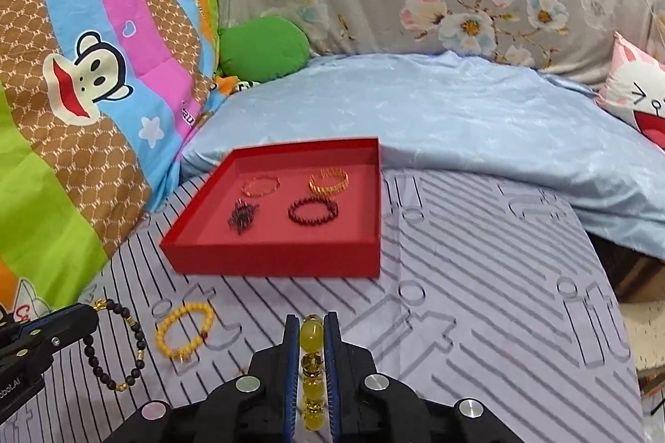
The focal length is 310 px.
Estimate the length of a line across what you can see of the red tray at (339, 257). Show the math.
True size: about 25.4 cm
Edges: (185, 208), (380, 208)
Apparent size = 380 - 185 = 195 px
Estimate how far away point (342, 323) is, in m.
0.267
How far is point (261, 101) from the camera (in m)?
0.726
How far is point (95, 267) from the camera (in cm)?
38.1
